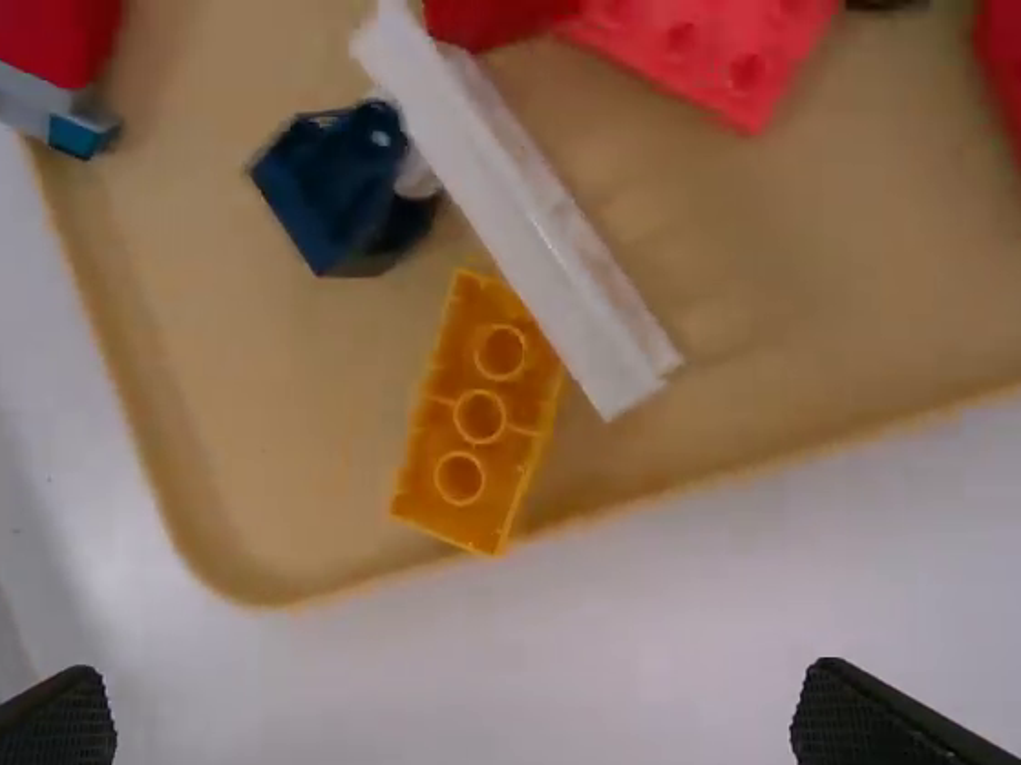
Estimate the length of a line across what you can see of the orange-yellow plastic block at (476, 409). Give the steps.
True size ~ 3.3 cm
Edge pixels: (419, 393), (551, 432)
Size in the image = sqrt((551 - 419)**2 + (432 - 393)**2) = 138 px
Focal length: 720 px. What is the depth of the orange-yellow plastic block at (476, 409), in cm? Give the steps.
Distance from the camera = focal length * true size / size in the image = 720 * 3.3 / 138 = 17.2 cm
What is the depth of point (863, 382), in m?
0.164
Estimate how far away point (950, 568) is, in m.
0.169
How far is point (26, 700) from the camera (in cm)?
7.9
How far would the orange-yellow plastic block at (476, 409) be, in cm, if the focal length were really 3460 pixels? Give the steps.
Distance from the camera = focal length * true size / size in the image = 3460 * 3.3 / 138 = 82.7 cm
